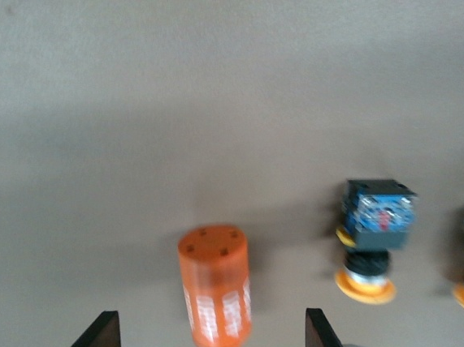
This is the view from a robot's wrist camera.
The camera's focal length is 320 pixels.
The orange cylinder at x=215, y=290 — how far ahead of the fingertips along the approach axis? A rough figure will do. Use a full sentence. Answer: For the fingertips to be even with the orange cylinder at x=215, y=290, the arm must advance 0.03 m.
